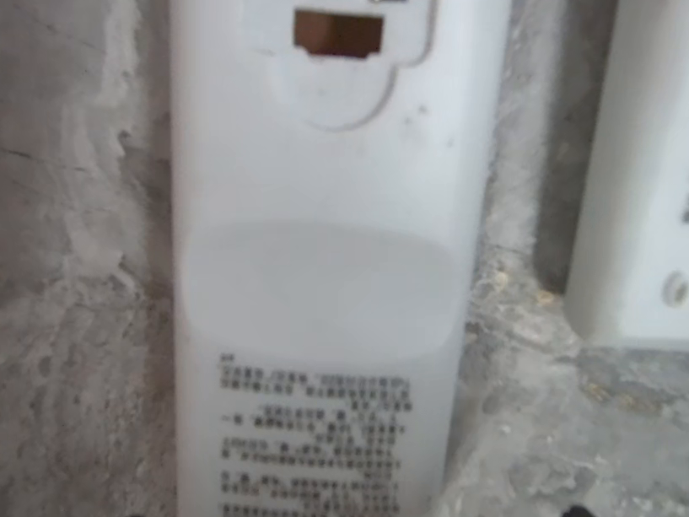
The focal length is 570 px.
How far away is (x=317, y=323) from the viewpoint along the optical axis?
9.0 cm

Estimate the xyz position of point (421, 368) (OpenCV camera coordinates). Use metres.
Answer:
(0.012, 0.017, 0.093)

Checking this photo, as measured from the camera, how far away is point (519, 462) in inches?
4.78

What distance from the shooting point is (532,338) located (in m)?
0.112

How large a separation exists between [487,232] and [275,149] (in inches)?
1.75

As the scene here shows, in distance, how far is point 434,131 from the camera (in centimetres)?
7.9

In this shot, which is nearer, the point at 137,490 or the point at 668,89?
the point at 668,89

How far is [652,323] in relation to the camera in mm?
91

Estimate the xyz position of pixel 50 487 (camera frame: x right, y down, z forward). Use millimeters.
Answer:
(-63, 45, 125)

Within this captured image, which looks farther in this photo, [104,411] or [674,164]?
[104,411]

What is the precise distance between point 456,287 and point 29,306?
0.265 feet

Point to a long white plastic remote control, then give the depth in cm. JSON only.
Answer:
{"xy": [323, 240], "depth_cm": 8.6}

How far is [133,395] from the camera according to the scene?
0.117m

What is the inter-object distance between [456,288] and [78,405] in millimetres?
80

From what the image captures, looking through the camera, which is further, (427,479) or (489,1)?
(427,479)

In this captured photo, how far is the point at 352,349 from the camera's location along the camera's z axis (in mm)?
92

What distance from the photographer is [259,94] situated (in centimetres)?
7.9
